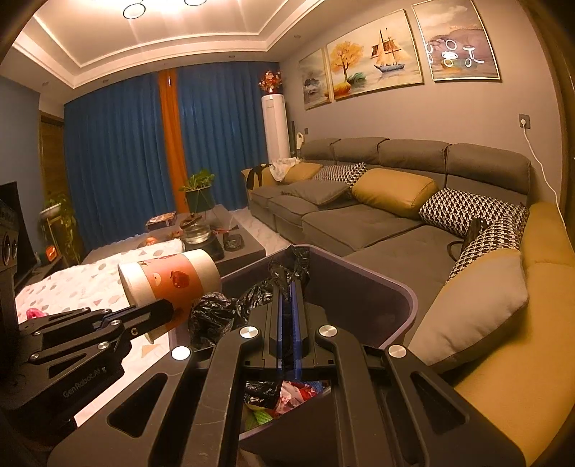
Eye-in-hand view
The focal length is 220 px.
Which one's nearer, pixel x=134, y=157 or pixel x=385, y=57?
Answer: Pixel x=385, y=57.
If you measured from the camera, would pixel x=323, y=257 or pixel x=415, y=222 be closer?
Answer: That's pixel x=323, y=257.
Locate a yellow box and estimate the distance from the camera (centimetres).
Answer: This image doesn't seem to have a yellow box in it.
